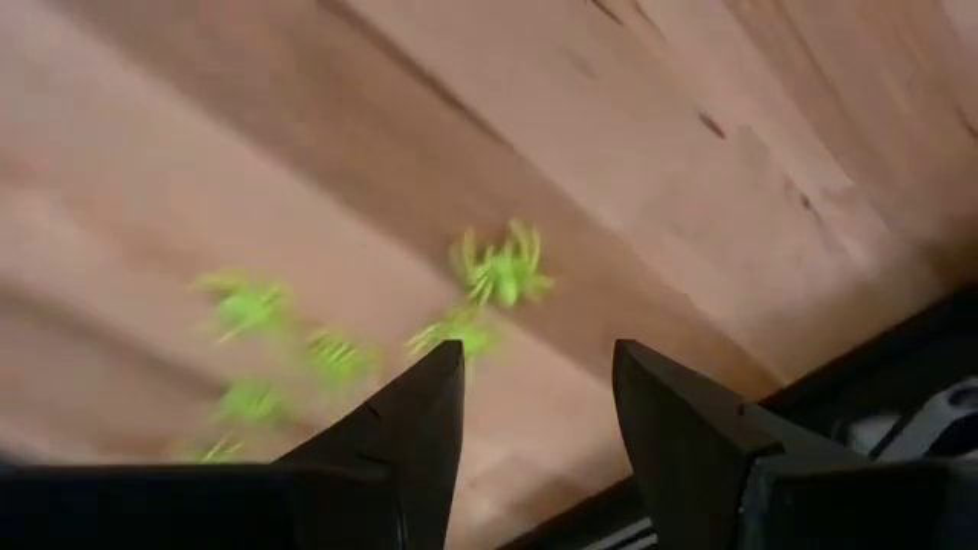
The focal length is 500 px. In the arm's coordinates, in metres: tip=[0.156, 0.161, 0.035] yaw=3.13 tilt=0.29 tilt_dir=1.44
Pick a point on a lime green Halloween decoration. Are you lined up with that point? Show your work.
Lime green Halloween decoration: at (500, 277)
Going straight down, the gripper lands at: (541, 249)
Gap right in the picture ≈ -0.012 m
Gap up in the picture ≈ -0.010 m
Picture right, in the arm's axes = (cos(yaw), sin(yaw)) = (cos(3.13), sin(3.13)) = (-1.000, 0.012)
Picture up, in the arm's axes = (-sin(yaw), cos(yaw)) = (-0.012, -1.000)
Move = gap right × picture right + gap up × picture up = -0.012 × (-1.000, 0.012) + (-0.010) × (-0.012, -1.000) = (0.012, 0.010) m
New position = tip + move = (0.156, 0.161) + (0.012, 0.010) = (0.168, 0.171) m
Distance to move = √(0.012² + 0.010²) = 0.016 m
Lined up (within 0.02 m)? 0.016 < 0.02, so yes
